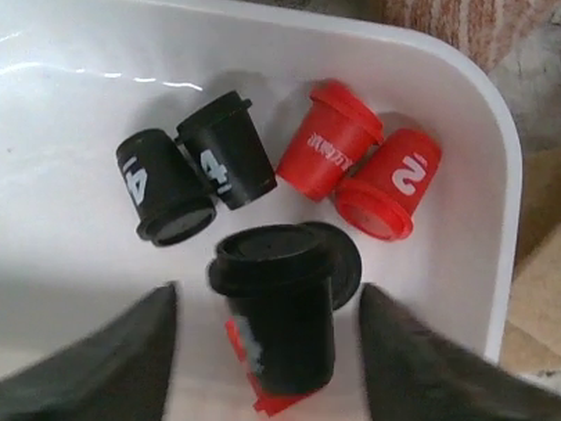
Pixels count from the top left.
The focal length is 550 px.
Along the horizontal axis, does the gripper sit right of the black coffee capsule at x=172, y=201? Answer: Yep
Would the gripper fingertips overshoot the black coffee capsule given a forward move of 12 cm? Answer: Yep
